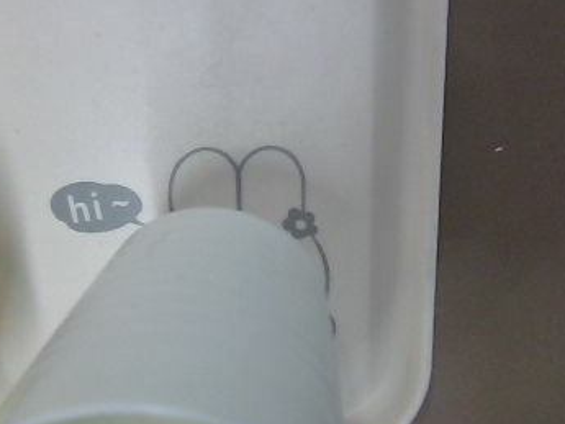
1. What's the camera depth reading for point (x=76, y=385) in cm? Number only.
12.1
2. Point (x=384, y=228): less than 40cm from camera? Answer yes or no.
yes
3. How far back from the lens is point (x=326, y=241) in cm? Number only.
23.5
